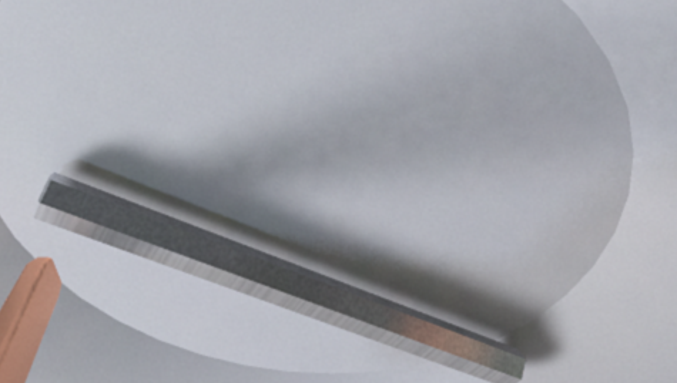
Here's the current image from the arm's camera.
Prompt: Estimate depth: the plate at (374,127). (in mm)
Response: It's 97 mm away.

Prompt: Which is at a greater distance from the camera, pixel (188,237) or pixel (56,326)?
Response: Pixel (56,326) is further.

Prompt: Q: distance between pixel (188,237) and the plate at (374,127), in mm?
Response: Straight line: 29 mm.

